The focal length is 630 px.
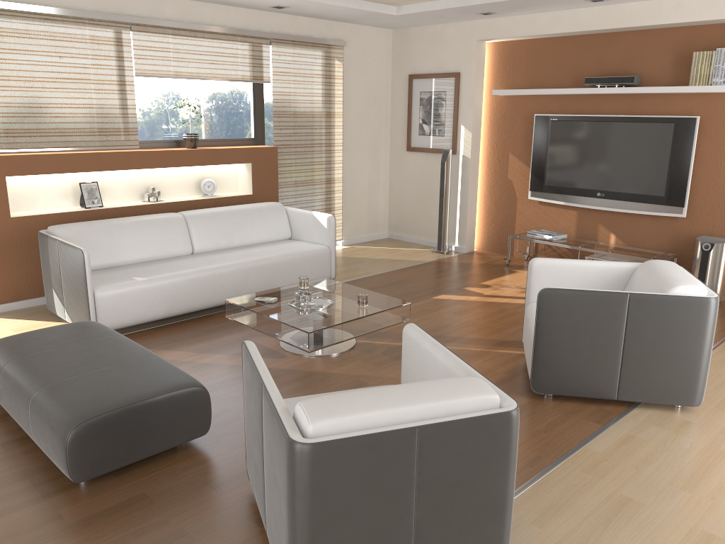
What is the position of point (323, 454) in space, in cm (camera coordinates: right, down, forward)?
(-11, 51, 176)

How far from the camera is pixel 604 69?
5994mm

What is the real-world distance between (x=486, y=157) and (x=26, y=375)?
17.8 feet

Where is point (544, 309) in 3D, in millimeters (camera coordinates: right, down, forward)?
(975, 203, 3370)

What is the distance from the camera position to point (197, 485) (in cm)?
268

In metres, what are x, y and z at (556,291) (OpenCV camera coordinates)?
(1.03, 0.10, 3.34)

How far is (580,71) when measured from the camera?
20.2 feet

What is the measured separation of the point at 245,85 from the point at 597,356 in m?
4.64

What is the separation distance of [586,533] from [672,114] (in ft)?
14.6

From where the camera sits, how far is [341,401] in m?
1.89

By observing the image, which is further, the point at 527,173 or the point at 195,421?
the point at 527,173

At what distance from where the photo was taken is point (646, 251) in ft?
19.0

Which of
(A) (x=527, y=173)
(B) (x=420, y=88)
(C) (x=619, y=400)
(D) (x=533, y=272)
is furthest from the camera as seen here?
(B) (x=420, y=88)

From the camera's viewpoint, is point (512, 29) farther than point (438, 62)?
No

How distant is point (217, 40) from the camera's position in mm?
5882

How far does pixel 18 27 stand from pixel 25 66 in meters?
0.28

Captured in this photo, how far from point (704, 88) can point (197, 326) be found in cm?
455

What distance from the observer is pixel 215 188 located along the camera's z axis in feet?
20.3

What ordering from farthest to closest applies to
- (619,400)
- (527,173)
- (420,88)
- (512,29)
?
(420,88) > (527,173) > (512,29) > (619,400)

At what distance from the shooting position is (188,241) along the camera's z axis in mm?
5283

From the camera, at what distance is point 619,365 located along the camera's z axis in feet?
11.0

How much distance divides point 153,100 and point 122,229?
155 cm
